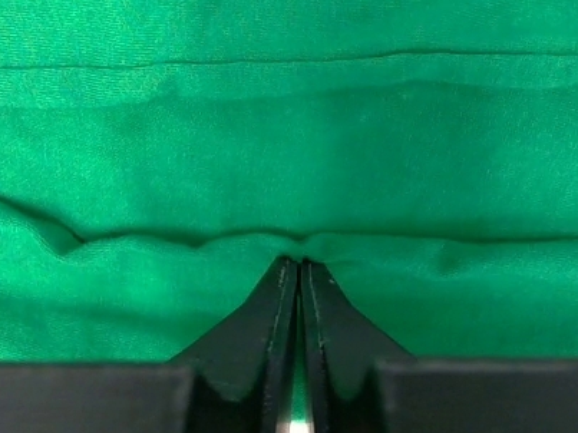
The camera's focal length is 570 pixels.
<question>From where the camera sits, does the surface at (389, 96) lie nearer than the surface at (547, 364)?</question>
<answer>no</answer>
<question>Tell me the distance between the camera and the surface at (319, 15). Roughly is fine.</question>
<answer>Somewhere near 11 centimetres.</answer>
<question>What's the depth to the surface at (89, 164)? Roughly is fine.</question>
<answer>It's roughly 13 centimetres from the lens.</answer>
<question>please estimate depth for the surface at (268, 92)
Roughly is fine.</question>
<answer>Around 12 centimetres.</answer>
<question>Camera-to-surface at (353, 79) range? Roughly is fine.</question>
<answer>The camera is 11 centimetres from the surface at (353, 79).</answer>
